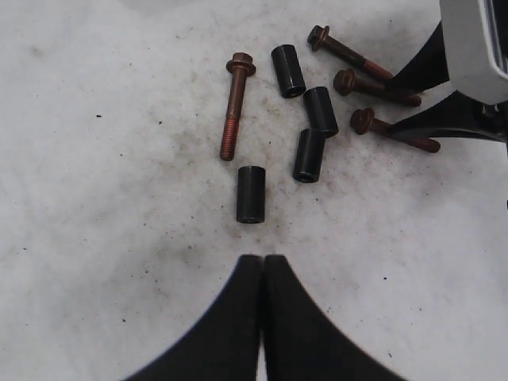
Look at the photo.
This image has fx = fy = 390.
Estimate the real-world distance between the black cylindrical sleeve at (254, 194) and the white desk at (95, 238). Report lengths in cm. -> Best guess: 9.3 centimeters.
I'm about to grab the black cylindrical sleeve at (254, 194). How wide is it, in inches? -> 0.7 inches, roughly.
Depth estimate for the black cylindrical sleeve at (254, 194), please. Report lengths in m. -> Its depth is about 0.238 meters.
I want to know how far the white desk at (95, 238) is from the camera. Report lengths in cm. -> It's about 21.9 centimeters away.
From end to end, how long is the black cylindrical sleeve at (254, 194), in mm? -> Around 35 millimeters, longest side.
